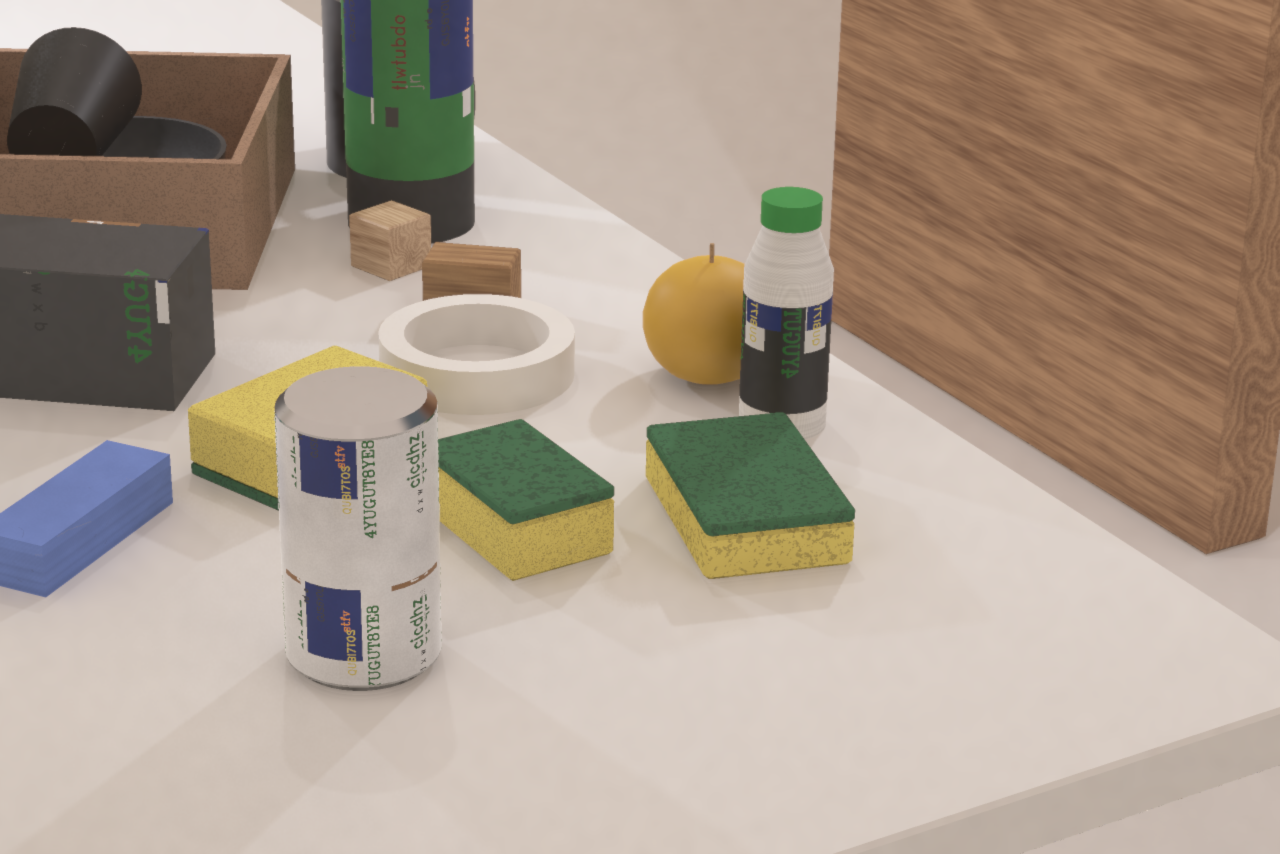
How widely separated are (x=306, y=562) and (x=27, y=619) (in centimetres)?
15.2

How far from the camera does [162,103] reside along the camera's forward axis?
1662 mm

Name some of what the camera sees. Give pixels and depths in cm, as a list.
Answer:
- bottle (787,312): 130.8 cm
- sponge (523,500): 119.7 cm

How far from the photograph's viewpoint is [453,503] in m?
1.232

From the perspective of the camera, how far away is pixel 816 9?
422.0cm

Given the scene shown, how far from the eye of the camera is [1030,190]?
2.698m

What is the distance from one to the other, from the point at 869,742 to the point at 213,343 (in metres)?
0.491

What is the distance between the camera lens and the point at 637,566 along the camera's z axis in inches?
47.90

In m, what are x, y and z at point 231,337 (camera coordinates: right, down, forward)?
(-0.220, -0.048, 1.444)

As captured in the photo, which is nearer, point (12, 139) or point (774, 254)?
point (774, 254)

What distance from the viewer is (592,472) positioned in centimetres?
122.4

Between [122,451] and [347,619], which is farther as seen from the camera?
[122,451]

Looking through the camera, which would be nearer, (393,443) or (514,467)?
(393,443)

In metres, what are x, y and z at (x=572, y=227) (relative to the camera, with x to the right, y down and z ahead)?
(-0.040, -0.119, 1.602)

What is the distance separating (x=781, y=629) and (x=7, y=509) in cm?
35.1

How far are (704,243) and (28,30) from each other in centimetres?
145.5

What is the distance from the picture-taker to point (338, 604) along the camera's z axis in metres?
1.092

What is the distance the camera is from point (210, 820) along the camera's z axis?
1025 mm
